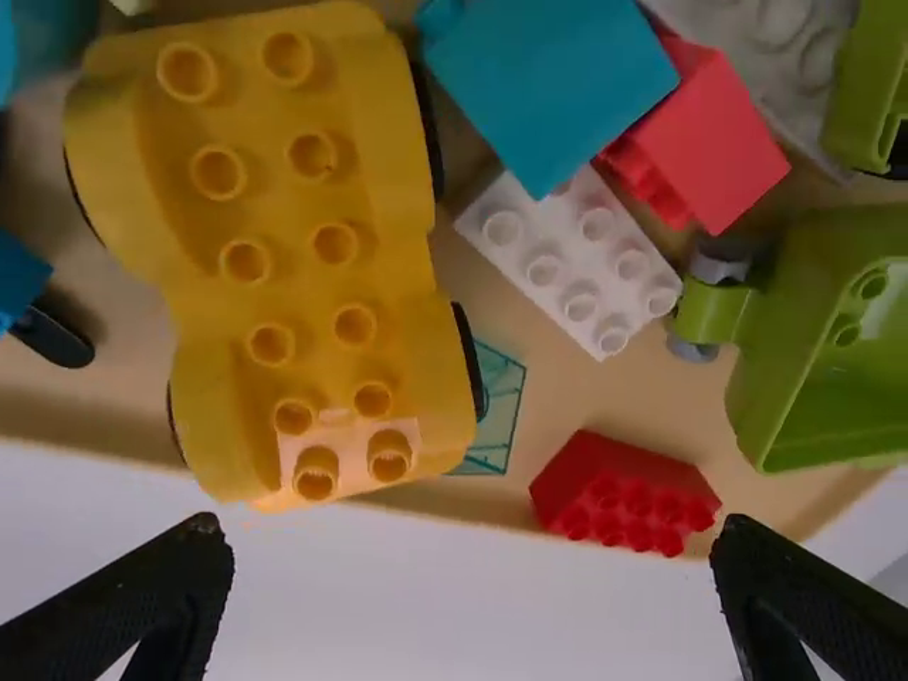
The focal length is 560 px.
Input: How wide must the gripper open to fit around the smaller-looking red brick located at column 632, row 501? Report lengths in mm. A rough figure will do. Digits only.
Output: 37
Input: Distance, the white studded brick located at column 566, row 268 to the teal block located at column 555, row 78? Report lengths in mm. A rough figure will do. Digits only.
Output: 52
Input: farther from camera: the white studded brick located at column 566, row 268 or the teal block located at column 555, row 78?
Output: white studded brick
